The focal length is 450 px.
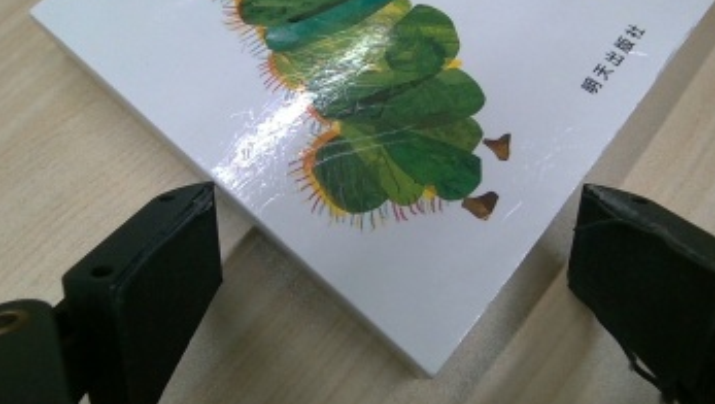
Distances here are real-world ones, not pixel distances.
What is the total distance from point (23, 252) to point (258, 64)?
2.75 inches

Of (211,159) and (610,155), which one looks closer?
(211,159)

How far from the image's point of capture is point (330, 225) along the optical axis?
0.272 feet

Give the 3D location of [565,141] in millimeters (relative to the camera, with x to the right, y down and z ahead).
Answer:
(42, -12, 89)

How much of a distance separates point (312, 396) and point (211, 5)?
9.3cm

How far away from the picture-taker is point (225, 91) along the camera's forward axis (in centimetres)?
10.1

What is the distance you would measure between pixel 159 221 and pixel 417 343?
0.156 ft

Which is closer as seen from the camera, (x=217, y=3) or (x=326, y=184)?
(x=326, y=184)

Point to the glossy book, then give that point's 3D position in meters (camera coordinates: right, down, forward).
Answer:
(417,73), at (0.013, -0.027, 0.093)

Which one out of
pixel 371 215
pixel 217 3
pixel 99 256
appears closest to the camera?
pixel 99 256

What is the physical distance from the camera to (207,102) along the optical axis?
0.328 feet

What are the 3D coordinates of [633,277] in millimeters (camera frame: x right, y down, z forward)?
(46, 12, 74)

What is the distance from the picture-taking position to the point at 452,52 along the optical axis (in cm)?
9.5

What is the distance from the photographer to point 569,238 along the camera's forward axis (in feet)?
0.340

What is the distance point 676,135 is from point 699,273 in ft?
0.231

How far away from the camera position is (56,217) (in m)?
0.106

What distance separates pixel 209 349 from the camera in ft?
0.313

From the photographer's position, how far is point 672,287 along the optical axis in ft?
0.219
